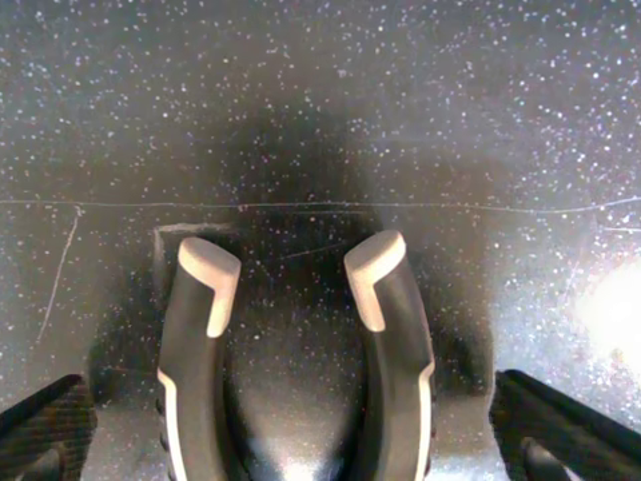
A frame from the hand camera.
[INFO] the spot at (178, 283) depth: 3 in
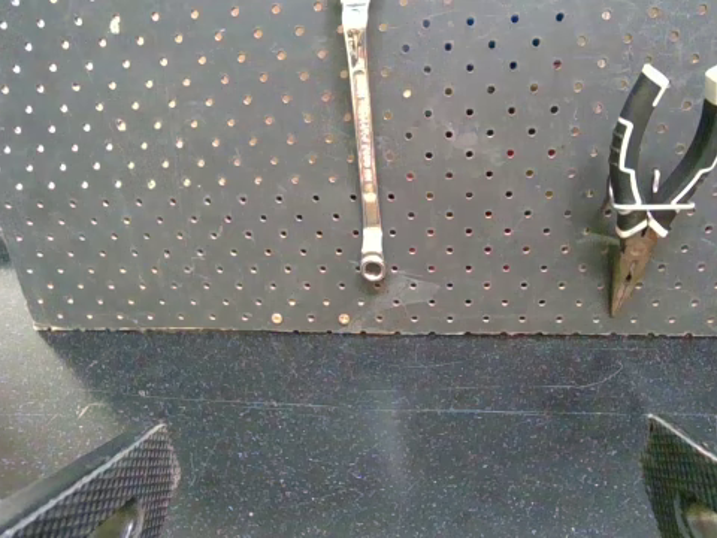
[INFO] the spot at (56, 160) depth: 14 in
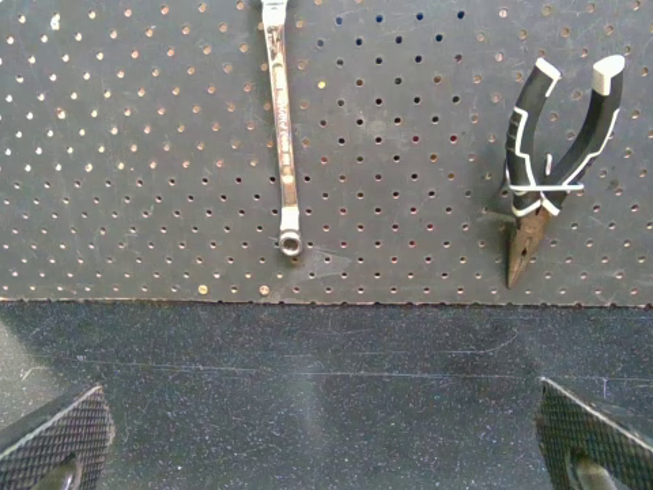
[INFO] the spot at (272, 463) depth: 10 in
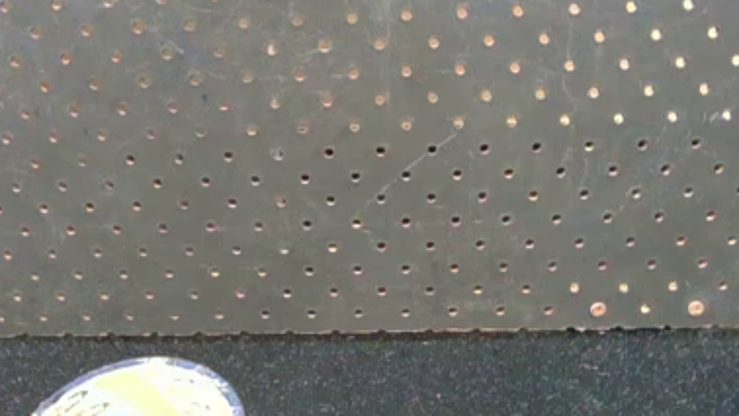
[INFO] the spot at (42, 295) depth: 14 in
